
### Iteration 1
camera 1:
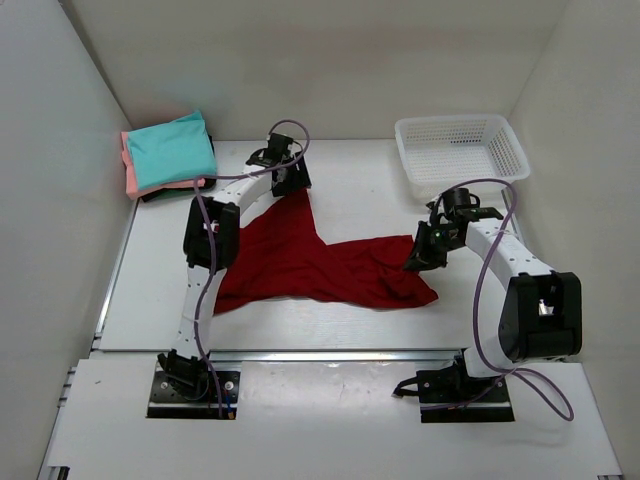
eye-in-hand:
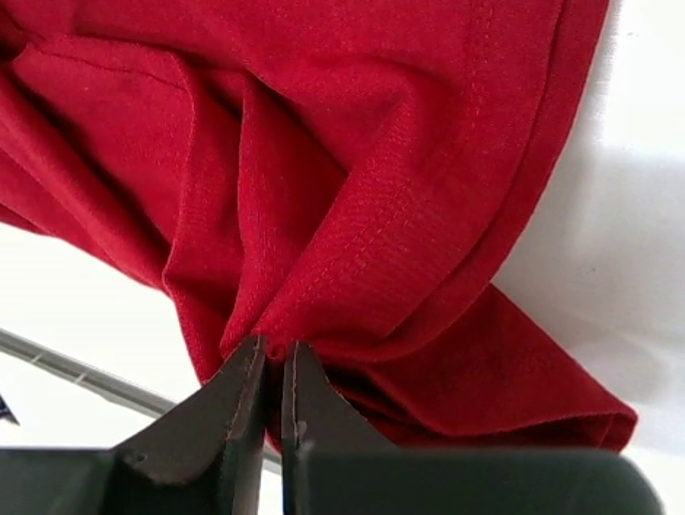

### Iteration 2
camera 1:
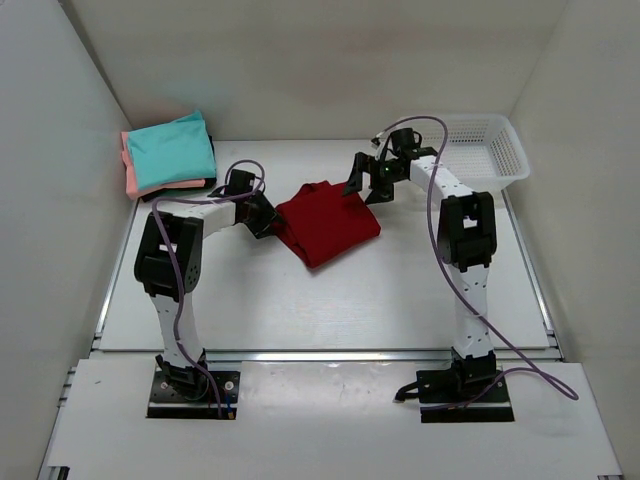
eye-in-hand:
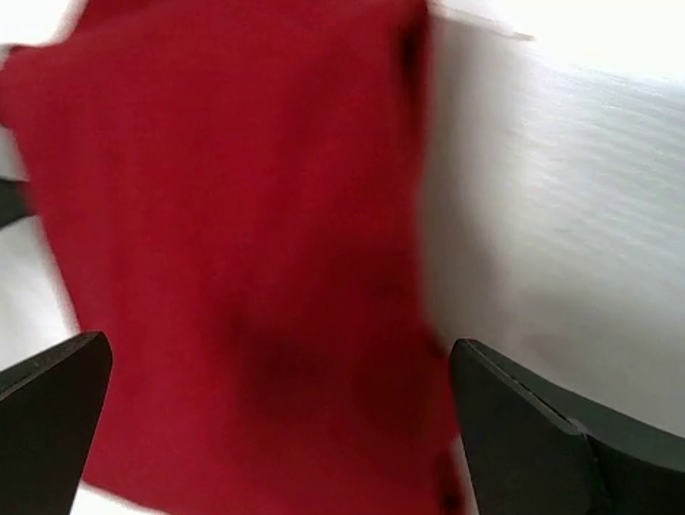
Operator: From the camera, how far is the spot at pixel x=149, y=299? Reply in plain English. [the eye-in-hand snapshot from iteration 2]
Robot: The camera's distance to the spot at pixel x=149, y=299 comes out to 8.4 inches.
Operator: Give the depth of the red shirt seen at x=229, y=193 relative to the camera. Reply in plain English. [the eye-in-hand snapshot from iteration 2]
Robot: Looking through the camera, the red shirt seen at x=229, y=193 is about 6.9 inches away.
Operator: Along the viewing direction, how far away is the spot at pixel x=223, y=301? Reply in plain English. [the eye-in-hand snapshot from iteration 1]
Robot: From the look of it, the spot at pixel x=223, y=301 is 7.4 inches from the camera.
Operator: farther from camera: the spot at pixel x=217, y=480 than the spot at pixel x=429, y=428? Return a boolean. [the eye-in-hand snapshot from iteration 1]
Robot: False
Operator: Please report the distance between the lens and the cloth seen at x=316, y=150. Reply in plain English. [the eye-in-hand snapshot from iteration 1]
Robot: The range from the camera to the cloth seen at x=316, y=150 is 7.3 inches.
